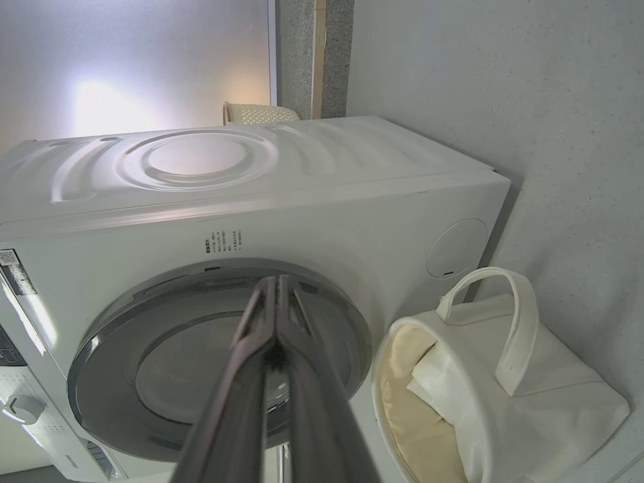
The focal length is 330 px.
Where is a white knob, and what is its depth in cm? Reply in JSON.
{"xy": [22, 408], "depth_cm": 53.6}
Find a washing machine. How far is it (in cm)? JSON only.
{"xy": [82, 267], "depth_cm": 40.5}
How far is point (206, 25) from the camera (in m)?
1.132
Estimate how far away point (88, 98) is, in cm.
114.5
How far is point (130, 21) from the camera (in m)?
1.072
